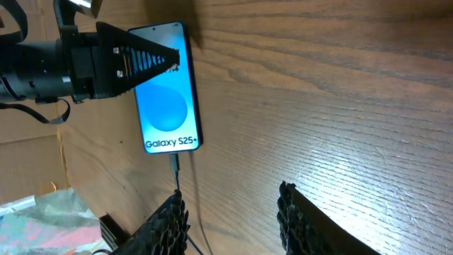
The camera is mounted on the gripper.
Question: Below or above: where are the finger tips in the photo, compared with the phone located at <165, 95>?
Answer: The finger tips appear below the phone located at <165, 95> in the photo.

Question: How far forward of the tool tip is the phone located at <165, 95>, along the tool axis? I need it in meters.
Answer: 0.205 m ahead.

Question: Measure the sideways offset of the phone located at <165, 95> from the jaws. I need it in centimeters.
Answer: It's 7.4 cm to the left.

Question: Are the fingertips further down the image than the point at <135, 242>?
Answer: No.

